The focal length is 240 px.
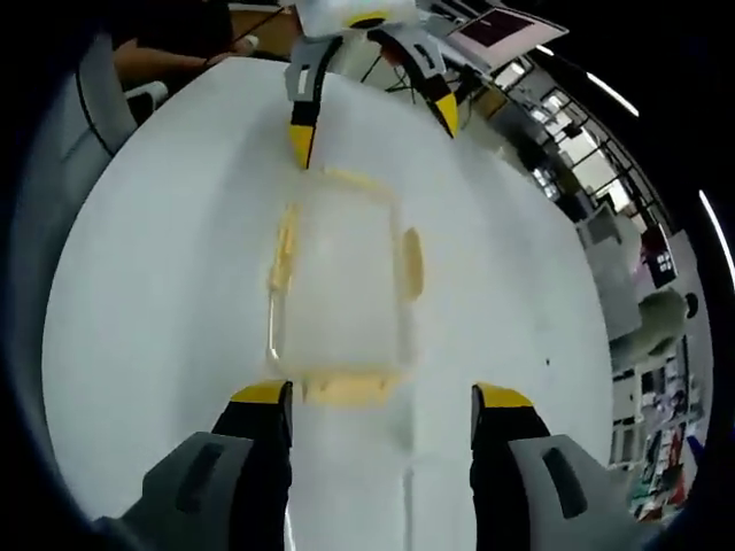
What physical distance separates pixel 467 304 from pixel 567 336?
29.4cm

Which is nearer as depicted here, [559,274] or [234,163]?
[234,163]

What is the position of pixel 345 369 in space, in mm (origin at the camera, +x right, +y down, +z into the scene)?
(-22, 61, 158)

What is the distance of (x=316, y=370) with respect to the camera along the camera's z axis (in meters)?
0.15

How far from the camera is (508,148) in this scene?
10.996 feet

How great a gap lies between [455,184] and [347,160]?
170mm

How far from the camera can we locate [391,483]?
0.440 ft

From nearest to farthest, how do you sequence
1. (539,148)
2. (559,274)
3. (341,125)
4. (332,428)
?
(332,428) → (341,125) → (559,274) → (539,148)

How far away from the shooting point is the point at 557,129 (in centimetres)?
316.9

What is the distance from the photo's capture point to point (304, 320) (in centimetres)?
15.8

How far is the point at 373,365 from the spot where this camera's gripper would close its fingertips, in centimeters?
4.3

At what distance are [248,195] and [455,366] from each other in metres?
0.23

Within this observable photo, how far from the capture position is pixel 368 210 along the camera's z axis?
0.22m

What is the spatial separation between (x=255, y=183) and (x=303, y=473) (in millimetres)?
227

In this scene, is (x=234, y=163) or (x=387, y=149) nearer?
(x=234, y=163)

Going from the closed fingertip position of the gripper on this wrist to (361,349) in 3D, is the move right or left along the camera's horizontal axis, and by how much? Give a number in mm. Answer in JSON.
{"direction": "left", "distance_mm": 23}

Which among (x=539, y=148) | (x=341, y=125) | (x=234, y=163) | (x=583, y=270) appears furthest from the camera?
(x=539, y=148)

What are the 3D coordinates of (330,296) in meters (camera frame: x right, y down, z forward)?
(-0.034, 0.012, 0.174)

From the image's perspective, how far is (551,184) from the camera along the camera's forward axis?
349.8cm

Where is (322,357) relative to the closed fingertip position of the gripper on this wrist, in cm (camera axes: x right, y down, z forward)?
(-4.8, -0.4, 2.6)

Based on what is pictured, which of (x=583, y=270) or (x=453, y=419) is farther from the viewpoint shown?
(x=583, y=270)

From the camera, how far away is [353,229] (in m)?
0.21

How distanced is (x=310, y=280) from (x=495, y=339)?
0.20m

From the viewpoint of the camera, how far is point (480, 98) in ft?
11.45

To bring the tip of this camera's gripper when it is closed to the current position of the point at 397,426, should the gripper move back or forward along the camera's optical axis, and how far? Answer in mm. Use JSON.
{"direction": "forward", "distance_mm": 29}

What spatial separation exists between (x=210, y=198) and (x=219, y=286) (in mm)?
79

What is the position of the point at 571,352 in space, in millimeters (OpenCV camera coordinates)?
(363, 136, 332)
